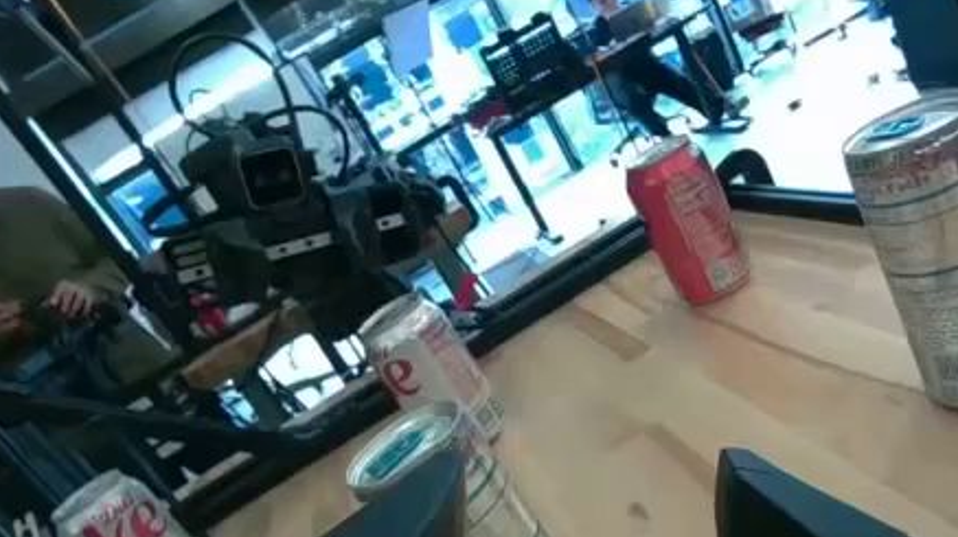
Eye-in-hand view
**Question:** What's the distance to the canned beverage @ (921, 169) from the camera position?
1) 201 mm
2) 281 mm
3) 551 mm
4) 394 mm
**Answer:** 2

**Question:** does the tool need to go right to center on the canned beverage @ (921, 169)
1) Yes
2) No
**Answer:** 1

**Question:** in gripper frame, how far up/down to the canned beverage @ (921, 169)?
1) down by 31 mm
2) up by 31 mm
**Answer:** 2

